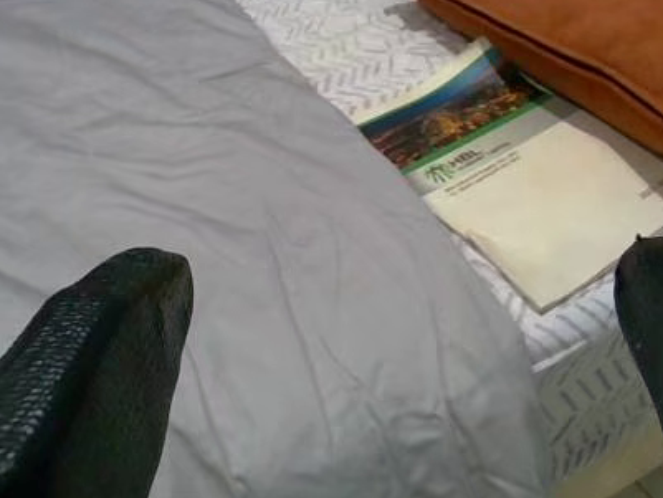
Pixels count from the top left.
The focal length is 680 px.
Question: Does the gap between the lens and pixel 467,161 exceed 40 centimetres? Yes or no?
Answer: Yes.

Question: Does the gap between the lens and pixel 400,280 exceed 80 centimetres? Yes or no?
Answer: No.

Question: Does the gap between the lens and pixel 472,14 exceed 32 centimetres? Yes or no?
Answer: Yes.

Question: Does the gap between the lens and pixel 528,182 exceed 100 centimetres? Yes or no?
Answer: No.

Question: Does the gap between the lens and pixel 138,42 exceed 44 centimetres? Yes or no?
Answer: Yes.

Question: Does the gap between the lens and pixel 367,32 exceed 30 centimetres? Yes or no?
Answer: Yes.

